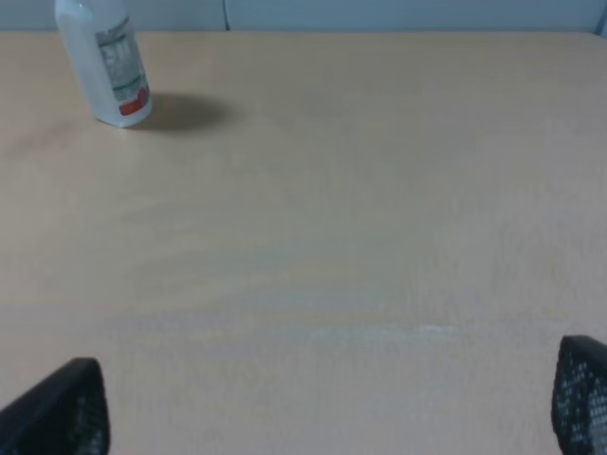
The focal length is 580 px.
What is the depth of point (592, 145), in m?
0.518
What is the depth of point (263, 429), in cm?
34.9
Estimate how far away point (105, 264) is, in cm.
42.9
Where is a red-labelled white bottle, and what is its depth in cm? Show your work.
Position in the image: (98, 33)
Opposite edges: (74, 69), (137, 47)
Size in pixels = √((137 − 74)² + (69 − 47)²) = 67 px
True size ≈ 5.7 cm
Depth = focal length × true size ÷ size in pixels = 580 × 5.7 ÷ 67 = 49.3 cm
